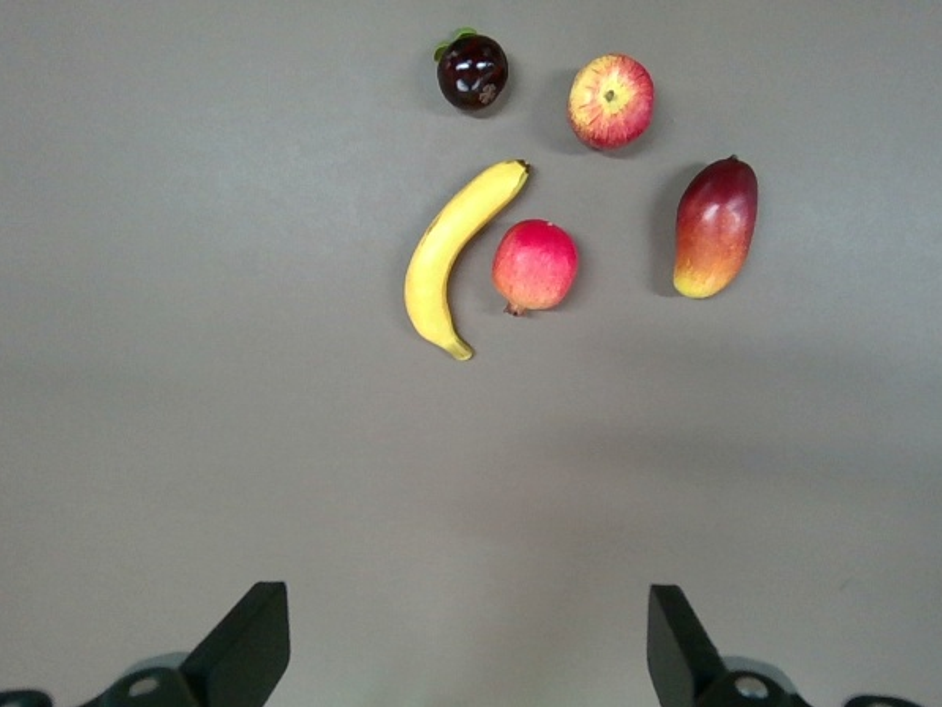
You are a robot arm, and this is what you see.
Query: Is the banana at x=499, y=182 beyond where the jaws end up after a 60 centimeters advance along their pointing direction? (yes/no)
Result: No
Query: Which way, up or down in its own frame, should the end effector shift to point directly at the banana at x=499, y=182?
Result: To aim directly at the banana at x=499, y=182, the end effector must shift, in its own frame, up.
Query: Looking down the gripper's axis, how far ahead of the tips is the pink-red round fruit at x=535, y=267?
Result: The pink-red round fruit at x=535, y=267: 36.6 centimeters.
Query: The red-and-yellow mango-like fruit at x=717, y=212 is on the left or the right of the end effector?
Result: Should be right.
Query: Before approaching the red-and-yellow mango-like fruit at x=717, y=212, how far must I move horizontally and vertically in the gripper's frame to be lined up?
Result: You'd move 18.7 centimeters to the right and 17.7 centimeters up.
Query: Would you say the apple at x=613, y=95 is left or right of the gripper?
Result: Going by the photo, right.
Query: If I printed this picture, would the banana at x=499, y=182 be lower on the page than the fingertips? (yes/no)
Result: No.
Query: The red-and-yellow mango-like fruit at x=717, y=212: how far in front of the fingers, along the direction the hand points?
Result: 36.7 centimeters forward.
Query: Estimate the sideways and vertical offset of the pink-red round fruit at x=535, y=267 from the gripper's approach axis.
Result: To center the pink-red round fruit at x=535, y=267 on the tool axis, the gripper moves 3.4 centimeters to the right and 13.0 centimeters up.
